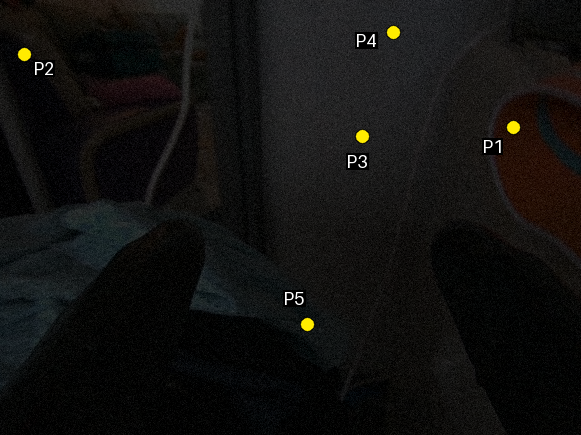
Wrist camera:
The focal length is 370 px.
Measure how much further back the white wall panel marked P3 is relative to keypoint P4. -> The gap is 3 inches.
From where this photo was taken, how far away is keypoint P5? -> Approximately 10 inches.
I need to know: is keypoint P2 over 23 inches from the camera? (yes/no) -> yes
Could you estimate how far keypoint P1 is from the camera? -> About 6 inches from the camera.
